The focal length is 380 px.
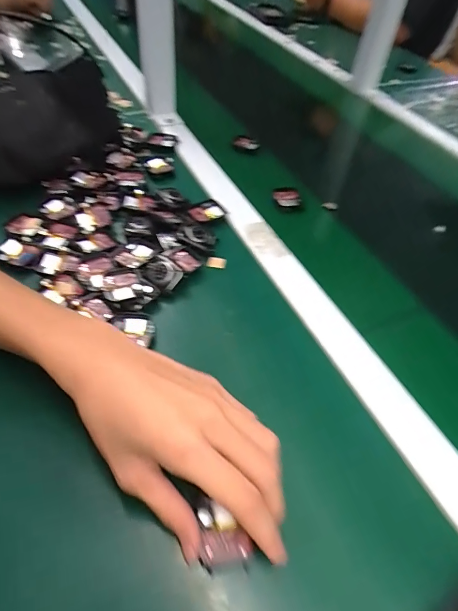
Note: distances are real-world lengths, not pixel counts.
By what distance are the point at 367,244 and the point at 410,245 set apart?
5.67 inches

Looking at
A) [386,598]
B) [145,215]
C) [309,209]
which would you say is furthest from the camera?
[309,209]

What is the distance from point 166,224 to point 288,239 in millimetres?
632

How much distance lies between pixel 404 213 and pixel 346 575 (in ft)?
3.167

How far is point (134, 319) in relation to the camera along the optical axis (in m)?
0.355

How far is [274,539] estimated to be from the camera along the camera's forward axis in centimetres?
22.4

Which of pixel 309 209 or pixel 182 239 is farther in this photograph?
pixel 309 209

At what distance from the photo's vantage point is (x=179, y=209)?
1.518ft

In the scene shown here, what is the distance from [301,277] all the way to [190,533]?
11.30 inches

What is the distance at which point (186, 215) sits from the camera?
46.3cm

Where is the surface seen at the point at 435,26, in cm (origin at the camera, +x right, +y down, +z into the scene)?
(59.0, -80.0, 108.7)

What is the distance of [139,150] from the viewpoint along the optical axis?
547 millimetres

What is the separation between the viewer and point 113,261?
400mm

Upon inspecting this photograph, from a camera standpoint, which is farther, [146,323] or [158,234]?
[158,234]

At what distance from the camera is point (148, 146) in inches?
21.99

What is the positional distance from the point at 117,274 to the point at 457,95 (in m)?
0.869

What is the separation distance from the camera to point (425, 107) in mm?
774

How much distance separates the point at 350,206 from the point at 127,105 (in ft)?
2.128

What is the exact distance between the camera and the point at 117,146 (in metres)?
0.525

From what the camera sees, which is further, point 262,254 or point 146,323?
point 262,254

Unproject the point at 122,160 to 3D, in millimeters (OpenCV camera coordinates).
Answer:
(-144, -195, 511)

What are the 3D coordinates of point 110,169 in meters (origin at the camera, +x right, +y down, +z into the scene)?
(-0.156, -0.178, 0.498)

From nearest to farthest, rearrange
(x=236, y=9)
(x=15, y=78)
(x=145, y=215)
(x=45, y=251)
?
(x=45, y=251) < (x=145, y=215) < (x=15, y=78) < (x=236, y=9)
